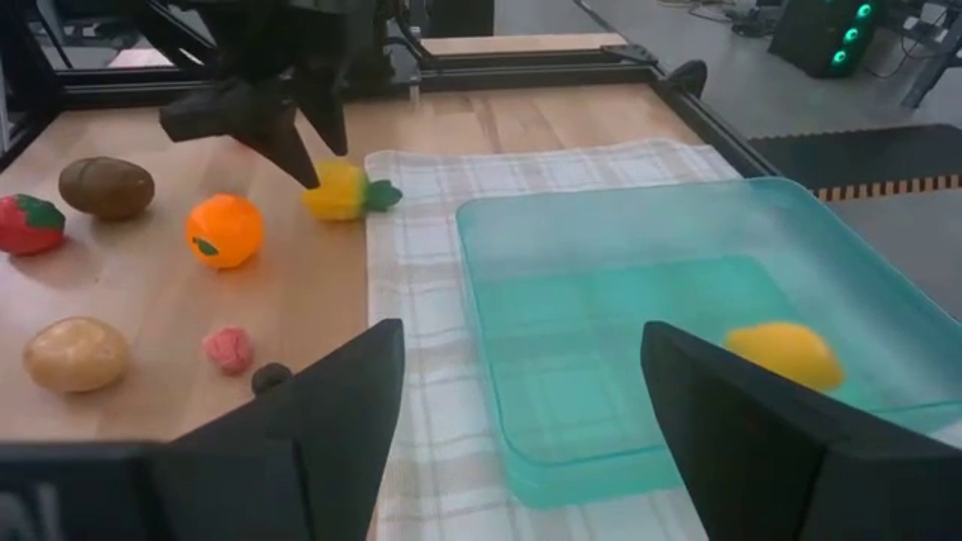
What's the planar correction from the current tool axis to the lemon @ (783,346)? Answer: Right by 167 mm and down by 87 mm
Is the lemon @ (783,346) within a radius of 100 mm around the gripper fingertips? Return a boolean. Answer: False
